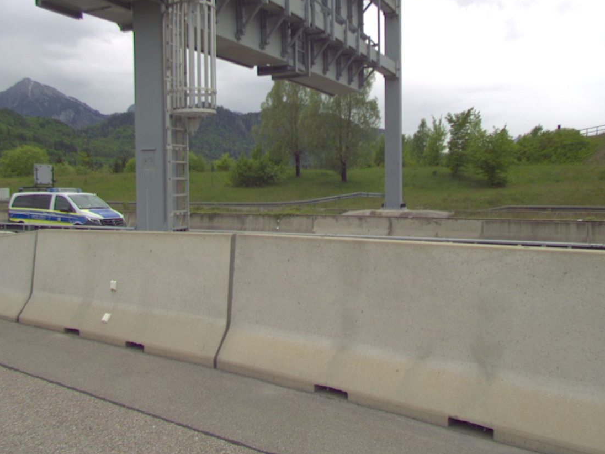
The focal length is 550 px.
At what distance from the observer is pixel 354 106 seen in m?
48.6

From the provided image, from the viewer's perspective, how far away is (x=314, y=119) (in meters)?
50.7

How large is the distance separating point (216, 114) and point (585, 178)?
5022cm

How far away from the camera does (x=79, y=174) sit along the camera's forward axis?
250 feet

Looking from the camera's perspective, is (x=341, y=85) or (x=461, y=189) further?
(x=461, y=189)

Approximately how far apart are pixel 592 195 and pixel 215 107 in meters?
39.1

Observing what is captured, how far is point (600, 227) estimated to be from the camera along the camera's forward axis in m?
19.2

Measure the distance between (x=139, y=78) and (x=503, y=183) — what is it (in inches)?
1767

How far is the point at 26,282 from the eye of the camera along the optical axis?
7.14 metres

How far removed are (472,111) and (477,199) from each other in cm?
1375

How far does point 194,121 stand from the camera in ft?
31.4

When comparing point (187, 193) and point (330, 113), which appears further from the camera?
point (330, 113)

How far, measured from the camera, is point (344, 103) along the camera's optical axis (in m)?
48.5

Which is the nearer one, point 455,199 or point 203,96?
point 203,96

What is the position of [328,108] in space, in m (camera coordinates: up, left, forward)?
(10.38, -2.29, 49.21)

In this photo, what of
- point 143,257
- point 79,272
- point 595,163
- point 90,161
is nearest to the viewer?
point 143,257

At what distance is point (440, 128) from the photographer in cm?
6217

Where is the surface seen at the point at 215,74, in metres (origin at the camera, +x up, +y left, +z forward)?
(2.50, 1.48, 9.14)

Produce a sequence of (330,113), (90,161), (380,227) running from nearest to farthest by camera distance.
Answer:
(380,227) → (330,113) → (90,161)

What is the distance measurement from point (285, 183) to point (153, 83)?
48.2 meters

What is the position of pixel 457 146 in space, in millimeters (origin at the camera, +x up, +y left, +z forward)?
(7489, -14739, 52213)

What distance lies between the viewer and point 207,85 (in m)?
8.98

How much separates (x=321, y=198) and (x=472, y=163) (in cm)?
1468
